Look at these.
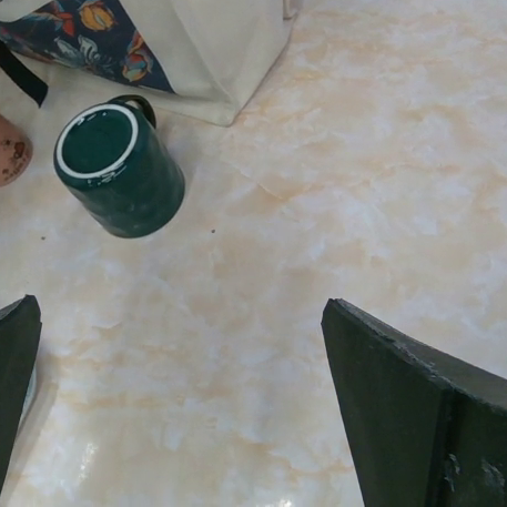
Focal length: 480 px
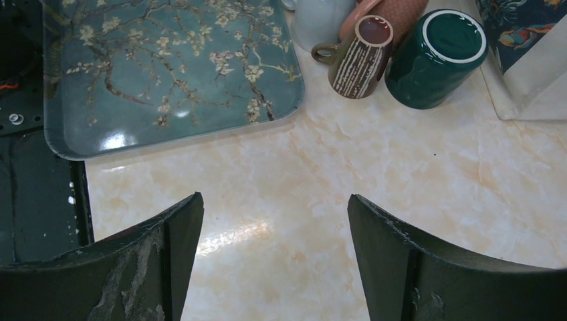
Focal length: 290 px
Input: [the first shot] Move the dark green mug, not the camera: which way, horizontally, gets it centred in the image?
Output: Right
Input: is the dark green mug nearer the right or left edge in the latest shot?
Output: Right
